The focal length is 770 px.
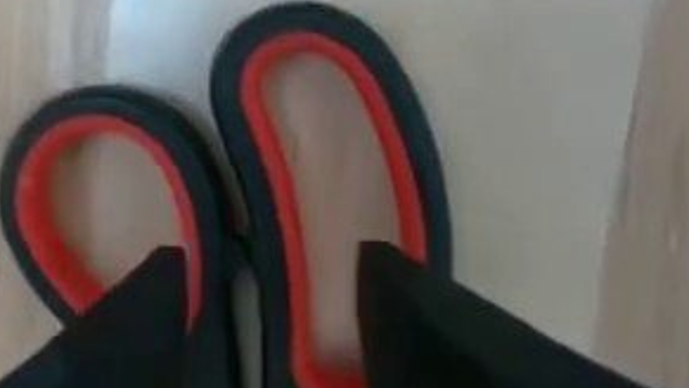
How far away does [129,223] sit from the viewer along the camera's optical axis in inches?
5.33

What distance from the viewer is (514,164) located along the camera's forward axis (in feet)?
0.447

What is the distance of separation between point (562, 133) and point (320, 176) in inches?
1.59

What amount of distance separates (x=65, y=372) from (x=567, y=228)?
0.096 metres

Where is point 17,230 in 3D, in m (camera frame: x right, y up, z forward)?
(-0.058, -0.007, 0.129)

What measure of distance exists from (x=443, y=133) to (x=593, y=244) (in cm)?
3.1

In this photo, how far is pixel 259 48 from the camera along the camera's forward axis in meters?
0.124

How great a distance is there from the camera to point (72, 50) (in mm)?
130

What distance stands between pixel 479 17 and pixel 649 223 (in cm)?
4.5

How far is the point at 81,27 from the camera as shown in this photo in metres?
0.129

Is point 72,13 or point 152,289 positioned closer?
point 152,289

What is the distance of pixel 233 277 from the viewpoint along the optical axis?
0.134m

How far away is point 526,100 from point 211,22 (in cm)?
5.4

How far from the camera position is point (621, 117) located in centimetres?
13.6

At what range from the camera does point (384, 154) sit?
129 millimetres

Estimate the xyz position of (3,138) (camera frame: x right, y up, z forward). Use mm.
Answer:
(-63, 10, 132)

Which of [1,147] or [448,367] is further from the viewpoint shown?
[1,147]

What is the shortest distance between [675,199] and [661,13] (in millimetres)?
31

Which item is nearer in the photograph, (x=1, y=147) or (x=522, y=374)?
(x=522, y=374)

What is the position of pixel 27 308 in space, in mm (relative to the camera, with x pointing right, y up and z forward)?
(-60, -22, 138)

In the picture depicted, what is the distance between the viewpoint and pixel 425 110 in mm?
134
